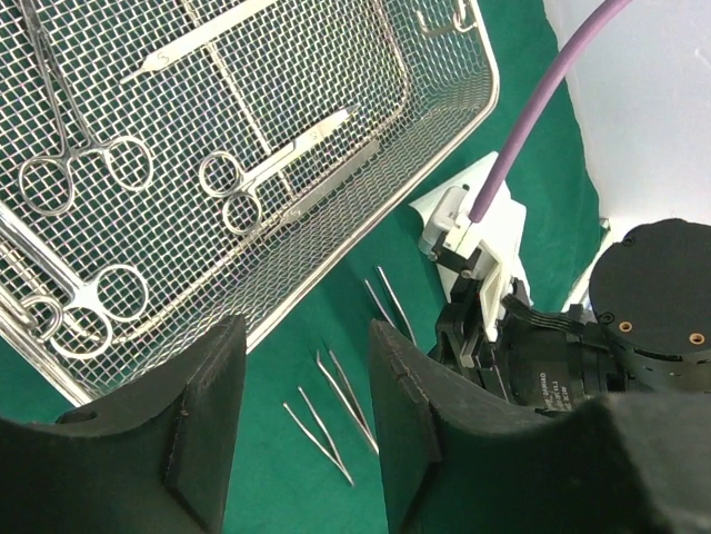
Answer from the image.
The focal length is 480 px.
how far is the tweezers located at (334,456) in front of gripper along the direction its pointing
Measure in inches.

1.7 in

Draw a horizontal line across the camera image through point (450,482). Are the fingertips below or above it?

above

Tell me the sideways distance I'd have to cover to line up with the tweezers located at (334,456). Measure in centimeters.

1.9 cm to the right

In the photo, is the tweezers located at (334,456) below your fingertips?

yes

